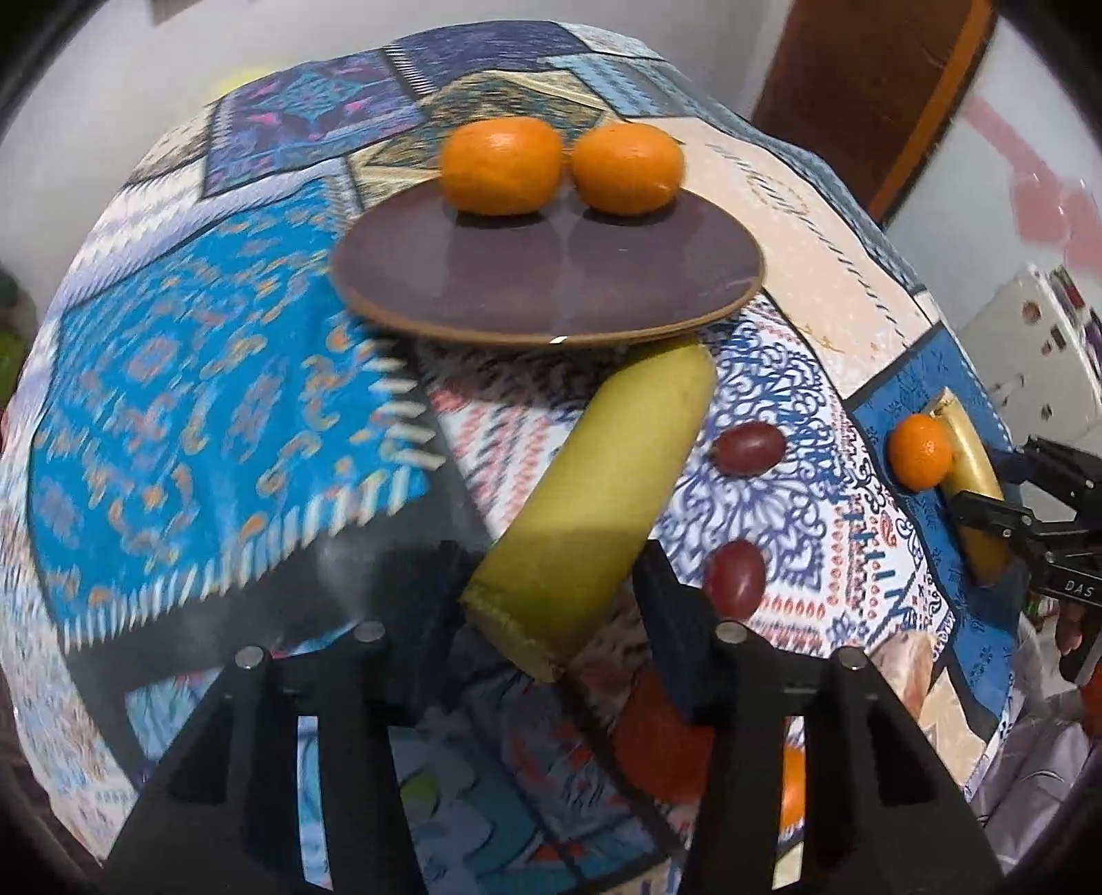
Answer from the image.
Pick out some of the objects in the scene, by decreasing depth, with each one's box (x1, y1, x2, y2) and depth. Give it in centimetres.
- dark brown plate: [331, 181, 765, 348]; 17.7 cm
- orange fruit: [570, 123, 685, 216]; 17.4 cm
- orange fruit: [439, 117, 563, 216]; 16.5 cm
- red tomato: [711, 421, 787, 477]; 13.8 cm
- red tomato: [703, 540, 766, 621]; 11.7 cm
- orange fruit: [612, 666, 714, 804]; 7.8 cm

